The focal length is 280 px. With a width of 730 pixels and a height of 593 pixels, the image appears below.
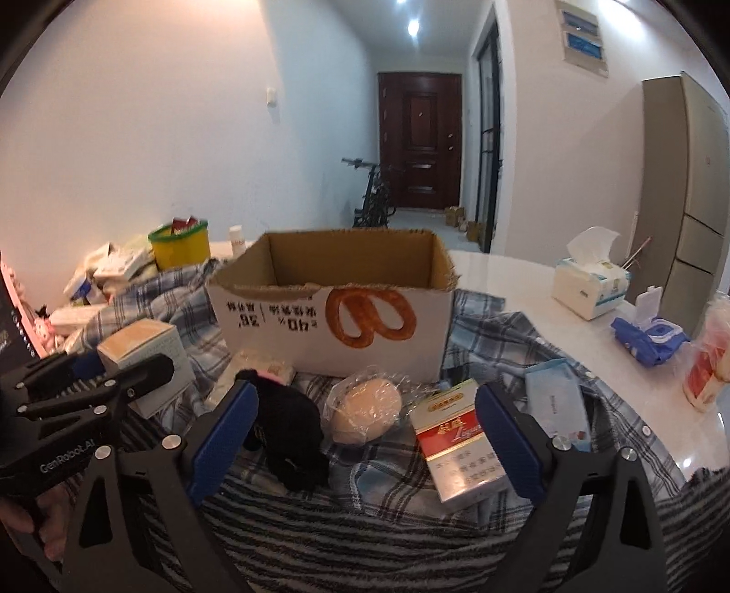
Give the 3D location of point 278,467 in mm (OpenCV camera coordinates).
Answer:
(-53, 103, 149)

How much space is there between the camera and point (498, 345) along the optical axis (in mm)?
276

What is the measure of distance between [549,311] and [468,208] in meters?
3.298

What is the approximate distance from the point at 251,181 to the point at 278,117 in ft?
1.457

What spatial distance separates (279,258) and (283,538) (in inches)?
11.95

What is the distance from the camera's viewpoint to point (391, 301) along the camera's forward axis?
19.8 cm

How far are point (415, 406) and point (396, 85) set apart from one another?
4.341 m

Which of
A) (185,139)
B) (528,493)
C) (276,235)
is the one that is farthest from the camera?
(185,139)

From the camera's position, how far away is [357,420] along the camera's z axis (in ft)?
0.565

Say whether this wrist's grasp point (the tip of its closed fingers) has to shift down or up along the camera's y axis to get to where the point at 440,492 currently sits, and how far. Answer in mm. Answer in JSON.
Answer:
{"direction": "down", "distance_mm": 69}

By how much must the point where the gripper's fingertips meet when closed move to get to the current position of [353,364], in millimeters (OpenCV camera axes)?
(-10, 15, 106)

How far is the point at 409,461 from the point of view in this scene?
17.4cm

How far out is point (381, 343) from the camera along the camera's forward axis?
0.219 meters

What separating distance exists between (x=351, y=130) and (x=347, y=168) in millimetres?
434

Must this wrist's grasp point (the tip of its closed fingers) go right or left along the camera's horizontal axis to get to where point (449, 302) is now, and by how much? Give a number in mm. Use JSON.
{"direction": "right", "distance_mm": 58}

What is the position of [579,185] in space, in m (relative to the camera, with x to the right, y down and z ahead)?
(1.225, -0.676, 1.138)

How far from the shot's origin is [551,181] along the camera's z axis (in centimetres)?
118.5

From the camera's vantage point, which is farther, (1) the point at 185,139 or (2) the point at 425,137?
(2) the point at 425,137

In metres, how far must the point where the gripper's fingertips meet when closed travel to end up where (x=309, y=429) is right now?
0.054

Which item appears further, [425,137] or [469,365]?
[425,137]

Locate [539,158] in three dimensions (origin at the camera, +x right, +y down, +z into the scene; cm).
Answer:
(94.8, -78.8, 114.9)

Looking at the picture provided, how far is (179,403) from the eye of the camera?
0.204m

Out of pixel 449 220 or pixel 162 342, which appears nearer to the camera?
pixel 162 342

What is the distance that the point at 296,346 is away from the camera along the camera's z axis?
239mm

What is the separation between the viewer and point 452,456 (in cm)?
14.6

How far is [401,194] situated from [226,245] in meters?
3.772

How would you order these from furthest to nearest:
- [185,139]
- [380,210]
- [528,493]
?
[380,210]
[185,139]
[528,493]
